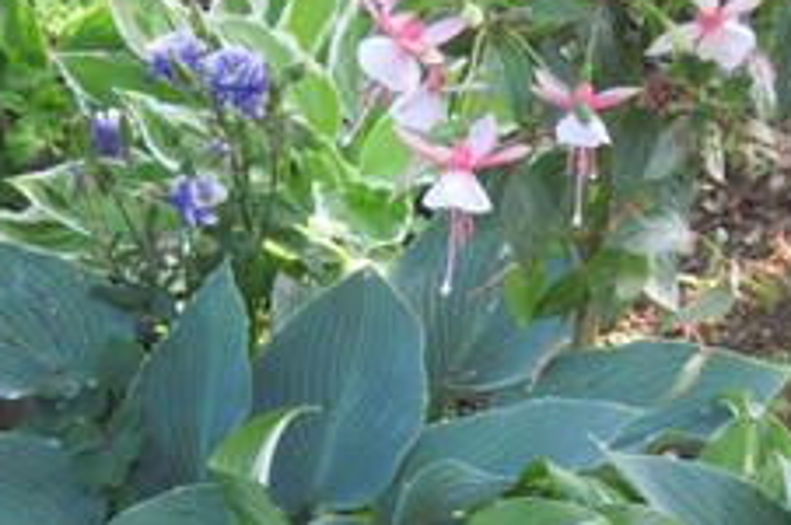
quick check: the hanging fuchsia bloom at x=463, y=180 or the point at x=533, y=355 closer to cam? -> The closer one is the hanging fuchsia bloom at x=463, y=180.
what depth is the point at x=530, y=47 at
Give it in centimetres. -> It's roughly 149.3 centimetres from the lens.
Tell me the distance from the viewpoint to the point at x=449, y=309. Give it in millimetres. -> Roughly 1675 millimetres from the viewpoint.
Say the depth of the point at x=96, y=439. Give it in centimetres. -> It's about 152.0 centimetres away.
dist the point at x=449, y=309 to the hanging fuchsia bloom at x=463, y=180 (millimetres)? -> That's roughly 273 millimetres.
